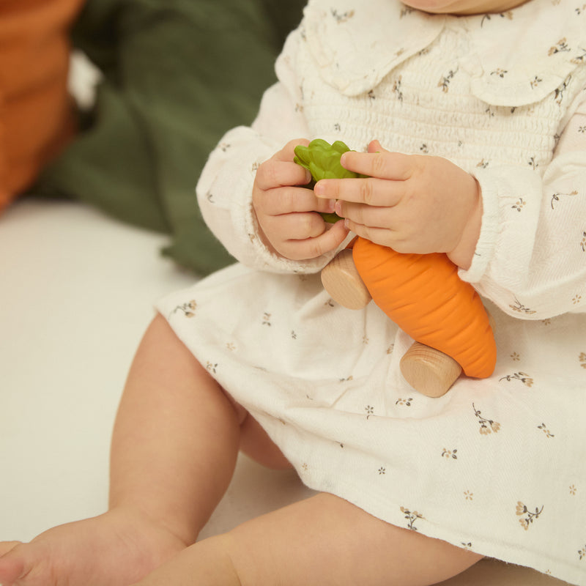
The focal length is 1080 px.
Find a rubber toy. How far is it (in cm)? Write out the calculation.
Pixel: (409, 294)
Edge pixels: (297, 147), (475, 376)
Span in pixels = sqrt((475 - 297)^2 + (376 - 147)^2) = 290 px
Actual span: about 13.3 cm
Distance from the camera = focal length * actual span / span in pixels = 1080 * 13.3 / 290 = 49.5 cm
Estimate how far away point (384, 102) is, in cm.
56.8
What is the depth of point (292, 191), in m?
0.504
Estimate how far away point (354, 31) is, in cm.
59.2
